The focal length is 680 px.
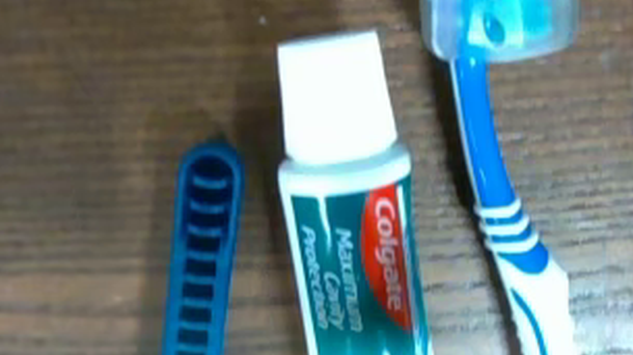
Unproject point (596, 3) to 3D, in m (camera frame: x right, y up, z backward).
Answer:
(0.050, 0.031, -0.120)

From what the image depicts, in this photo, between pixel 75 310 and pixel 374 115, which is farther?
pixel 75 310

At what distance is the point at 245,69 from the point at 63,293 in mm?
55

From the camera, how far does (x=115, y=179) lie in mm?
124

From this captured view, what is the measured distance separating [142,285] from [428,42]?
69 mm

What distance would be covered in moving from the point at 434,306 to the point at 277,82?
0.173 feet

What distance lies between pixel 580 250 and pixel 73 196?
3.80 inches

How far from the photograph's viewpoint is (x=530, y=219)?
128 millimetres

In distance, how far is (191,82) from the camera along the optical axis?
12.1 cm

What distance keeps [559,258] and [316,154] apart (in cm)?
5.7

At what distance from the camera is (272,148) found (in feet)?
0.405

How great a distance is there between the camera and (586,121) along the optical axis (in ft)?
0.408

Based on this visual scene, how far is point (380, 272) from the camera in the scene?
0.107 metres

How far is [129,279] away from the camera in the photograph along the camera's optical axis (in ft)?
0.418

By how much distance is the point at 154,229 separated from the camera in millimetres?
126

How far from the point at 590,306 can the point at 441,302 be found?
0.030m

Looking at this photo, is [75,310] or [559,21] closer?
[559,21]

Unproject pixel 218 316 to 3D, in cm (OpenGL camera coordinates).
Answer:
(-1.8, -2.6, -12.7)

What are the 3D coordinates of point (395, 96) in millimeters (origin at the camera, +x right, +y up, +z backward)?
(14, 15, -122)

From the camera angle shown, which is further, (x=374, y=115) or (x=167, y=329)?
(x=167, y=329)

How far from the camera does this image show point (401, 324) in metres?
0.110
